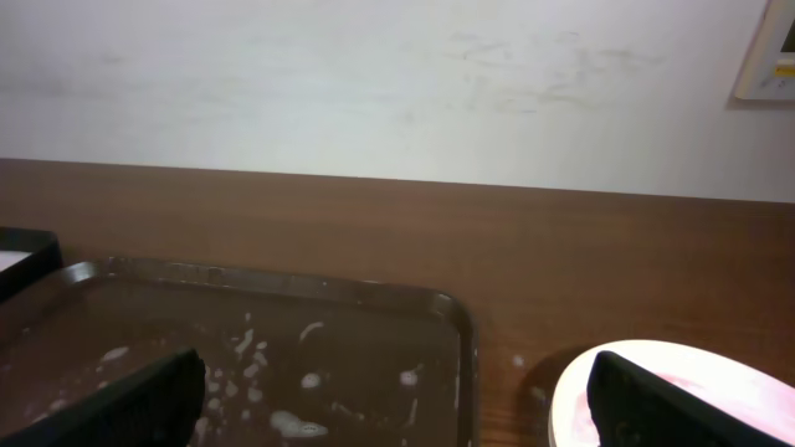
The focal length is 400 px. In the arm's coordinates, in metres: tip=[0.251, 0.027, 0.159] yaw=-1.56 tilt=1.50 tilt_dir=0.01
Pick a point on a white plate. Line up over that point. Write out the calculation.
White plate: pixel (727, 384)
Spot straight below the gripper: below the image
Gap right in the image ≈ 0.231 m
Gap up in the image ≈ 0.125 m
Image right, in the arm's axes = (cos(yaw), sin(yaw)) = (cos(-1.56), sin(-1.56)) = (0.011, -1.000)
Image up, in the arm's axes = (-sin(yaw), cos(yaw)) = (1.000, 0.011)
Move = gap right × image right + gap up × image up = 0.231 × (0.011, -1.000) + 0.125 × (1.000, 0.011) = (0.128, -0.230) m
New position = tip + move = (0.251, 0.027) + (0.128, -0.230) = (0.379, -0.203) m
Length of the move = √(0.128² + (-0.230)²) = 0.263 m
Lined up before the move (within 0.02 m)? 0.263 ≥ 0.02, so no
